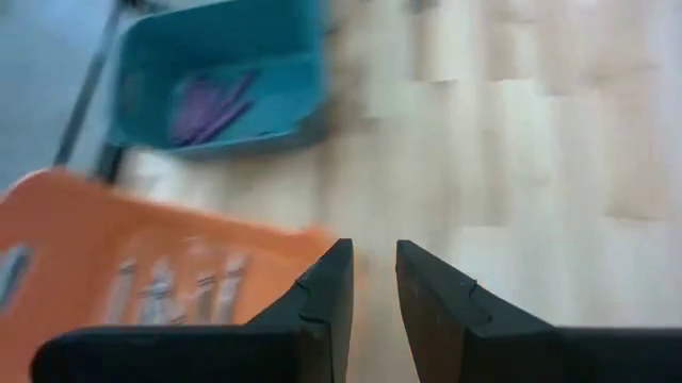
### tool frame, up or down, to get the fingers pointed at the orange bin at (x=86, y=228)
down

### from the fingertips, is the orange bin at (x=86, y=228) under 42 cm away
yes

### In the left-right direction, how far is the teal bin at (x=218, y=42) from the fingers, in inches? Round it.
left: 6 in

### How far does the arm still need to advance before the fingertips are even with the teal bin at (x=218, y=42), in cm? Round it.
31 cm

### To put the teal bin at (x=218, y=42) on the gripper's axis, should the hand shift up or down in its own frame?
up

